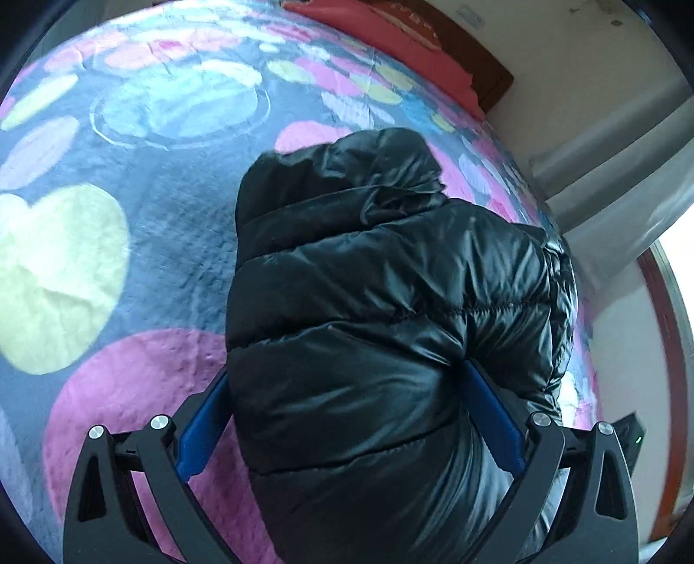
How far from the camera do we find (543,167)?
0.70 meters

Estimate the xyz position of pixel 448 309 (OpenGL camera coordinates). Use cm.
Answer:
(3.6, -0.7, -9.2)

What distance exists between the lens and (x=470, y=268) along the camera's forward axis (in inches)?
3.73

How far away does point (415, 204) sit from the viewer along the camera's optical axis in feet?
0.33

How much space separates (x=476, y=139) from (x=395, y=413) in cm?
74.1

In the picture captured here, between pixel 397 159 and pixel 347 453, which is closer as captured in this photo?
pixel 347 453

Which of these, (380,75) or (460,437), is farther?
(380,75)

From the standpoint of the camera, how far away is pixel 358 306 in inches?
3.34

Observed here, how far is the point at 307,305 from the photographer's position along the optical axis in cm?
8.4

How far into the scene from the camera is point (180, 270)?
0.10 m

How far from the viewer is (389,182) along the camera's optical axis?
102 millimetres

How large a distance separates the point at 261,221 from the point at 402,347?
70 mm

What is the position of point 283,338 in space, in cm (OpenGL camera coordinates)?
(-2.1, -1.5, -8.2)

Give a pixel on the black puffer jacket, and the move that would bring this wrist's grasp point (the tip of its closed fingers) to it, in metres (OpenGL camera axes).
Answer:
(382, 304), offset (0.011, 0.030, 0.045)

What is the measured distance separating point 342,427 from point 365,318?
0.04 m

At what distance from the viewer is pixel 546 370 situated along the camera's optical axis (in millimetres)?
100

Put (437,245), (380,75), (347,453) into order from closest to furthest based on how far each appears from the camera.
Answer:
(347,453) < (437,245) < (380,75)

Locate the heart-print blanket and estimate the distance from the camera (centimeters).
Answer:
[130, 260], 8.9 centimeters

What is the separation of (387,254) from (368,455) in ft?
0.22
